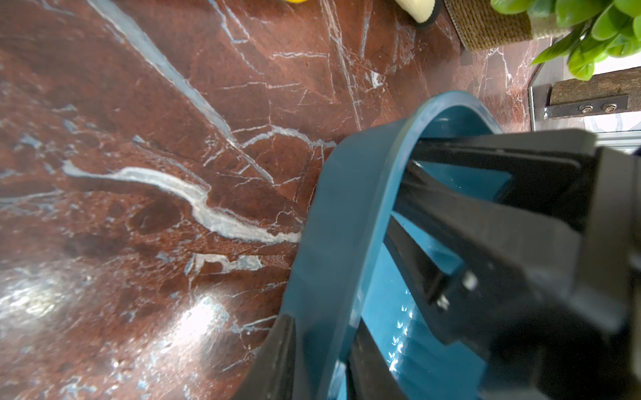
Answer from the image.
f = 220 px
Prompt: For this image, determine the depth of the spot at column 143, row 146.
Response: 8.9 cm

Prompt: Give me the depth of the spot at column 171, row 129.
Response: 9.3 cm

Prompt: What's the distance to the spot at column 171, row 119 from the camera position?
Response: 9.3 cm

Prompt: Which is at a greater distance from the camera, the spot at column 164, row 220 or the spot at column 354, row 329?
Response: the spot at column 164, row 220

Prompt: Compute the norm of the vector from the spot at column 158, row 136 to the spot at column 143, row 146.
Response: 0.7 cm

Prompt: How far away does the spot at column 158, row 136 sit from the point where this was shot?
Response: 9.1 cm

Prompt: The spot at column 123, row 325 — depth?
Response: 9.3 cm

